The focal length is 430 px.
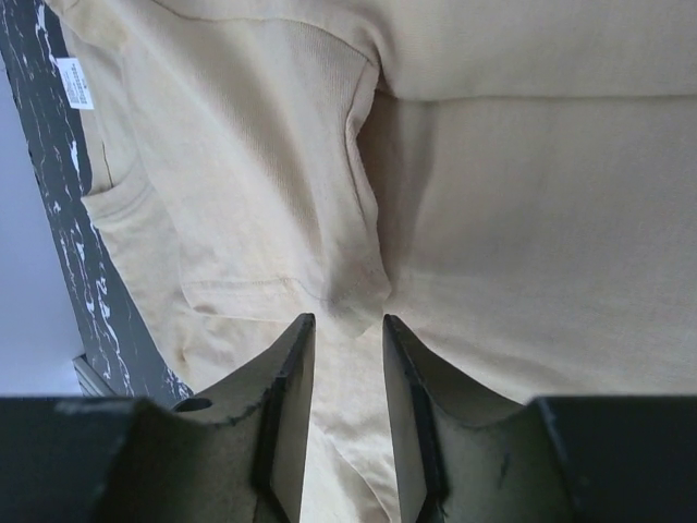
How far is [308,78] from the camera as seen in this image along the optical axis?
14.3 centimetres

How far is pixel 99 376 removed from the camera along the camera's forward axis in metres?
0.530

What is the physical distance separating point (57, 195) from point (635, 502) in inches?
18.78

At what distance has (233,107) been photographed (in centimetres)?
16.2

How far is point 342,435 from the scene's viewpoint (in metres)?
0.223

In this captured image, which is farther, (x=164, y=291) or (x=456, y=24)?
(x=164, y=291)

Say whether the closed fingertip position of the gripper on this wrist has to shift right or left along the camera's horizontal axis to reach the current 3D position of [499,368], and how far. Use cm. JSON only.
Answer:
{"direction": "right", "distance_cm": 5.0}

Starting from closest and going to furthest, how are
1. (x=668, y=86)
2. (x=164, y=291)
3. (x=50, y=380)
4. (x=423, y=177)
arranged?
(x=668, y=86) < (x=423, y=177) < (x=164, y=291) < (x=50, y=380)

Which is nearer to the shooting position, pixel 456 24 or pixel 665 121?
pixel 665 121

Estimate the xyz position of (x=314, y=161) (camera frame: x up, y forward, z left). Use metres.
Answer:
(0.038, 0.156, 0.014)

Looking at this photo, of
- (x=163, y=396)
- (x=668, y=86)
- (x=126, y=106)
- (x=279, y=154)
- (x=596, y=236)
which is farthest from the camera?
(x=163, y=396)

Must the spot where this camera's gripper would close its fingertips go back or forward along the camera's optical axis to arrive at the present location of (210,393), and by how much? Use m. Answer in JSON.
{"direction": "back", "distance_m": 0.069}

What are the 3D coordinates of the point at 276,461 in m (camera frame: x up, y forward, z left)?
(-0.032, 0.069, 0.013)

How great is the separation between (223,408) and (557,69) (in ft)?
0.366

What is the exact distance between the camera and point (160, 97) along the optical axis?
0.229m

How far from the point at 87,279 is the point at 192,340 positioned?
8.00 inches

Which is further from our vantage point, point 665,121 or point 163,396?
point 163,396

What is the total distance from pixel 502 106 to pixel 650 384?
85mm

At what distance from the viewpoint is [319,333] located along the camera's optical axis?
0.207 metres

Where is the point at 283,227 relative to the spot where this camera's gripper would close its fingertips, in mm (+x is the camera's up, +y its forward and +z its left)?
(36, 32, 28)

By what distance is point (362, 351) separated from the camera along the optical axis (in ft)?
0.631

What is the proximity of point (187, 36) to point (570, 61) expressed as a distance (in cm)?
13.7

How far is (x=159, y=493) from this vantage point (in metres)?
0.036

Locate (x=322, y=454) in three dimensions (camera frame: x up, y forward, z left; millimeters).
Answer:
(-108, 243, 17)

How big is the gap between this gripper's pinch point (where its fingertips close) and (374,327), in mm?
35

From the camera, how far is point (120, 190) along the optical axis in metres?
0.293

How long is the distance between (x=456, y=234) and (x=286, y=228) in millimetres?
72
